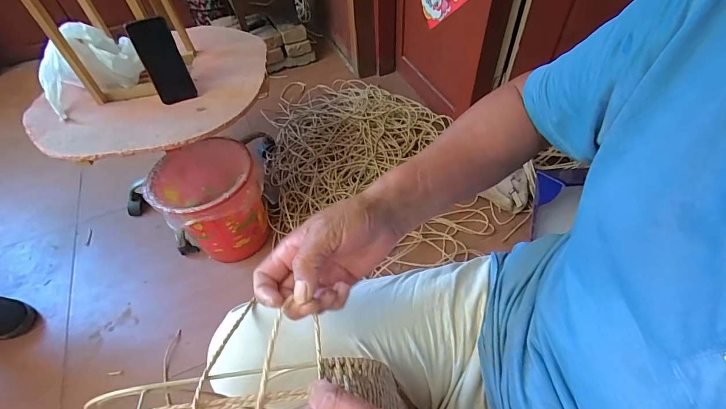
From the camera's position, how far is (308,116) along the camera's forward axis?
1.274 m

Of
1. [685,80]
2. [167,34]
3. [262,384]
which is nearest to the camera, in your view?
[685,80]

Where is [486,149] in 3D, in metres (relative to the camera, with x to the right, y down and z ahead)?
(0.137, -0.060, 0.398)

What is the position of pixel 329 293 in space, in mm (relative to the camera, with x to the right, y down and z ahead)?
(-31, 81, 327)

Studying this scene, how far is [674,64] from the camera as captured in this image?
243 millimetres

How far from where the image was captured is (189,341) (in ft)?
2.806

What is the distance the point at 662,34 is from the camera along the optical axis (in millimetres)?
252

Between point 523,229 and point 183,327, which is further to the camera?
point 523,229

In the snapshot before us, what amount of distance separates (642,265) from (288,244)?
11.03 inches

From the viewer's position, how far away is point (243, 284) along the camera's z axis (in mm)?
954

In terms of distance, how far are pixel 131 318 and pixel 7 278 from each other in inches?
15.57

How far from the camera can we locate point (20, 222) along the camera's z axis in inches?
43.47

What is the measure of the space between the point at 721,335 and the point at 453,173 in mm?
232

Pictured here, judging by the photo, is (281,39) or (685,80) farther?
(281,39)

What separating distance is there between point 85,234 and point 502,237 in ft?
3.974

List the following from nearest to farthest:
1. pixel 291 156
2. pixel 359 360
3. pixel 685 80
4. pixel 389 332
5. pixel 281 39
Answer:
1. pixel 685 80
2. pixel 359 360
3. pixel 389 332
4. pixel 291 156
5. pixel 281 39

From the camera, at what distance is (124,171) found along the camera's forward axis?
1.159 m

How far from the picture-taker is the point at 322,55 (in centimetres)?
158.1

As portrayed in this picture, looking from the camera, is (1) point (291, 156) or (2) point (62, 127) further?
(1) point (291, 156)

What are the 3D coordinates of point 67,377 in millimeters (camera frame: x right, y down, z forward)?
(-673, 393, 819)

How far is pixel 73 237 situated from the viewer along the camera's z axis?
1061 mm

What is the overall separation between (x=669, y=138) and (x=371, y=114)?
1.024 metres

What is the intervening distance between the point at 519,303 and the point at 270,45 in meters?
1.384
